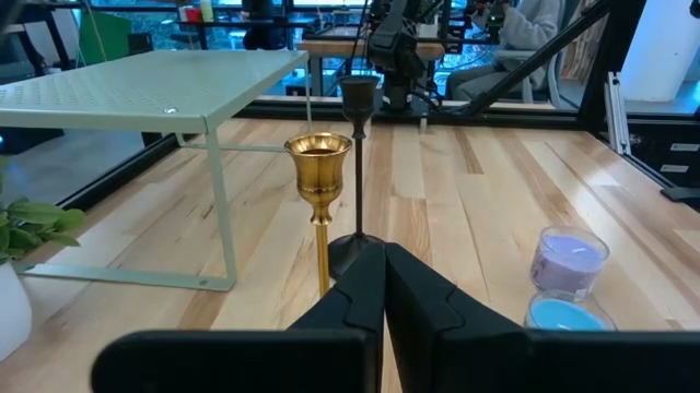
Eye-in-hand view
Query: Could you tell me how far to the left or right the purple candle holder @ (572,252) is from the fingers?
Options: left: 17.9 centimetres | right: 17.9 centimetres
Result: right: 17.9 centimetres
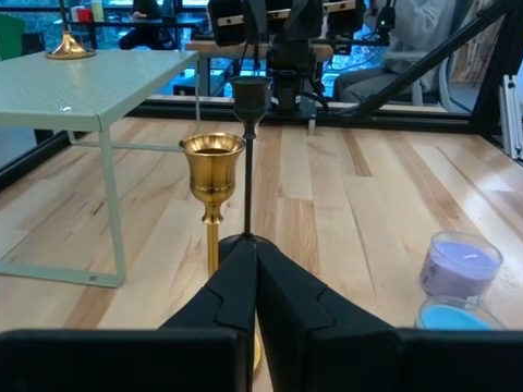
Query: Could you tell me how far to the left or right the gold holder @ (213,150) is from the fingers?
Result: left: 1.6 centimetres
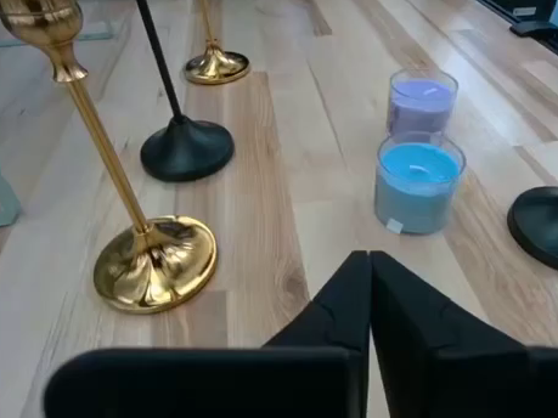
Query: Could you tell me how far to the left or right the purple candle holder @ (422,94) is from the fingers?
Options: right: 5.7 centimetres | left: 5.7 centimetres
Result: right: 5.7 centimetres
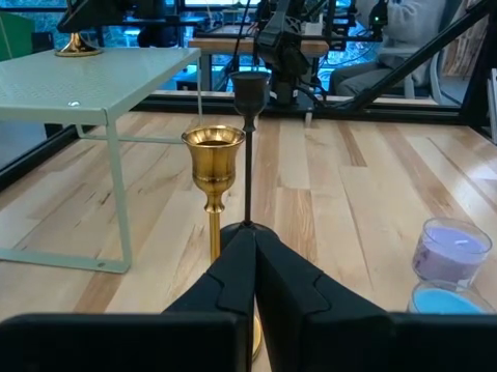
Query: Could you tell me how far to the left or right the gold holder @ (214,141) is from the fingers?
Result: left: 1.6 centimetres
